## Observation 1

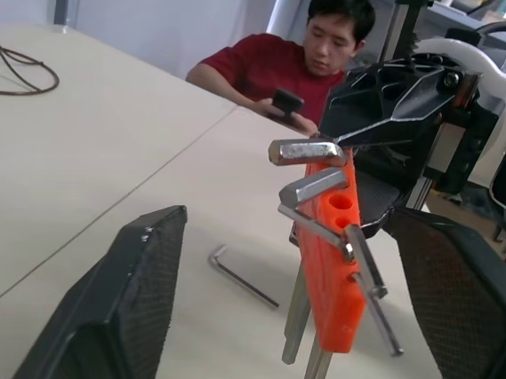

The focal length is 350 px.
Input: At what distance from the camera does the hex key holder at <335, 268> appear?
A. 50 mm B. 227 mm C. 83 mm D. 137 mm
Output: C
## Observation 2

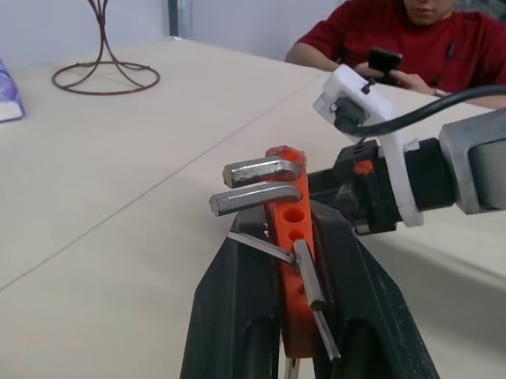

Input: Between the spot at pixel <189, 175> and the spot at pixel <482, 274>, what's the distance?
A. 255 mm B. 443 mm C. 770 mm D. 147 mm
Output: A
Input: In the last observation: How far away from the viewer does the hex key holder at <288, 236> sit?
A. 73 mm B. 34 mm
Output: A
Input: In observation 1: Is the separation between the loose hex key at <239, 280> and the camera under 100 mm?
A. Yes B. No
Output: B
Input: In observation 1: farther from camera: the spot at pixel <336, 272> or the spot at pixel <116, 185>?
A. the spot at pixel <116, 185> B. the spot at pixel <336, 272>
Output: A
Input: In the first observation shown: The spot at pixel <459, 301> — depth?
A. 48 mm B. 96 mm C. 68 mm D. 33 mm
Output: C
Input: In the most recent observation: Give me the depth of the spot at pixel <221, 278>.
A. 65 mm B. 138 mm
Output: A
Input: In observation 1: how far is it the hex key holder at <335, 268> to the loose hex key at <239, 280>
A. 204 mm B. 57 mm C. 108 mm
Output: A
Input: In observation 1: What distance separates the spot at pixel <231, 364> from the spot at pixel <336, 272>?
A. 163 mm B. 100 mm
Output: A
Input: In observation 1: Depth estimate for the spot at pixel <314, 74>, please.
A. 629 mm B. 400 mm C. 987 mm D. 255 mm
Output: C
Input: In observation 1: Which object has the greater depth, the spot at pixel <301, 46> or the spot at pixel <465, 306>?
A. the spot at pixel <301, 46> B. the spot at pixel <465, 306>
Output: A
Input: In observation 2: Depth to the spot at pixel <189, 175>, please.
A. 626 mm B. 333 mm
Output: B
